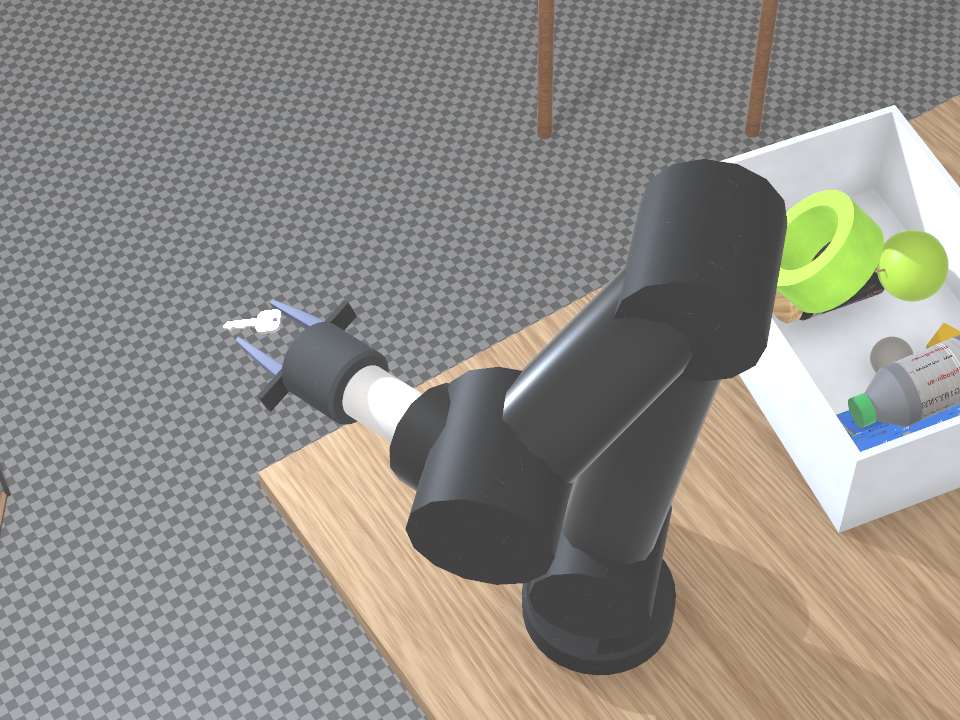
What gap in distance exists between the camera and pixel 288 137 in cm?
339.4

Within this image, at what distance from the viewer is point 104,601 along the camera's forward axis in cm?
280.1

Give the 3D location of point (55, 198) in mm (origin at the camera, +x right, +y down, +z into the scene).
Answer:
(-761, -289, 3311)

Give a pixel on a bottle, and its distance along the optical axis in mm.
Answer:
(911, 387), 1708 mm

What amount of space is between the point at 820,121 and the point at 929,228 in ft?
4.933

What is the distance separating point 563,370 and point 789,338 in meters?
0.666

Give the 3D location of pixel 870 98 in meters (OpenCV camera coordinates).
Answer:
(0.725, -0.485, 3.428)

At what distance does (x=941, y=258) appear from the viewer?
1820 millimetres

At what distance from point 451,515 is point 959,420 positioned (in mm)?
619

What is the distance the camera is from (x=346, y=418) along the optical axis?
1.406 meters

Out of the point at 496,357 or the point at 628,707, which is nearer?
the point at 628,707

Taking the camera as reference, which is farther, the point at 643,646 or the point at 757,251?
the point at 643,646

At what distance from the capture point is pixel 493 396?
1301 millimetres

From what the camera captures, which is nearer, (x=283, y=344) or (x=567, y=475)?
(x=567, y=475)

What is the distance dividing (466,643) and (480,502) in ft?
1.543

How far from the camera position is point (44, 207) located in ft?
10.821

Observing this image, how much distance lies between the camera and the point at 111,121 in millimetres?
3427

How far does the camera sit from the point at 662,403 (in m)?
1.369
